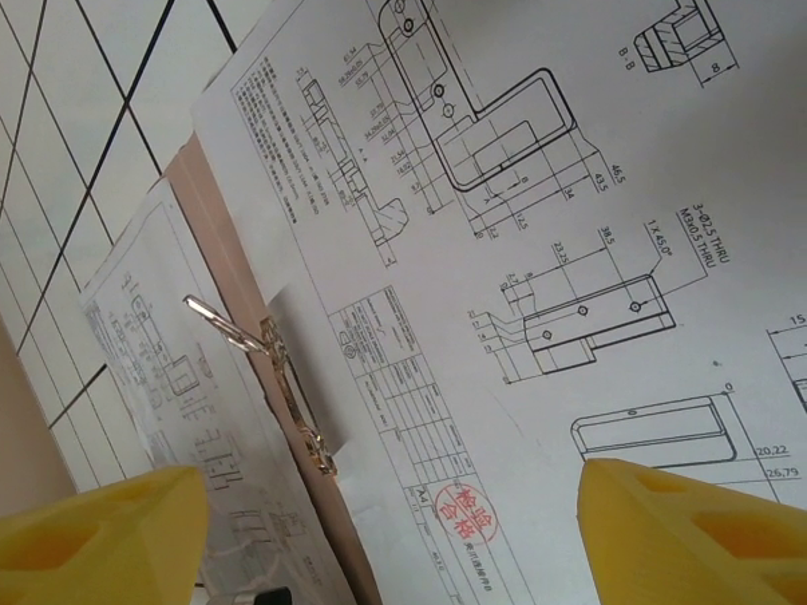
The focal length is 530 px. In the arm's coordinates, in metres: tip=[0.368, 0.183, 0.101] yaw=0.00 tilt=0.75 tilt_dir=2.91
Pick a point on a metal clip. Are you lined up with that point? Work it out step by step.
Metal clip: pixel (279, 372)
Spot straight below the gripper: (587, 344)
Offset right in the picture ~ -0.118 m
Offset up in the picture ~ -0.035 m
Picture right, in the arm's axes = (cos(yaw), sin(yaw)) = (cos(0.00), sin(0.00)) = (1.000, 0.000)
Picture up, in the arm's axes = (-sin(yaw), cos(yaw)) = (0.000, 1.000)
Move = offset right * picture right + offset up * picture up = -0.118 * (1.000, 0.000) + (-0.035) * (0.000, 1.000) = (-0.118, -0.035) m
Goal = tip + move = (0.368, 0.183) + (-0.118, -0.035) = (0.250, 0.148) m
Length of the move = sqrt((-0.118)**2 + (-0.035)**2) = 0.123 m
Lined up (within 0.02 m)? 0.123 >= 0.02, so no
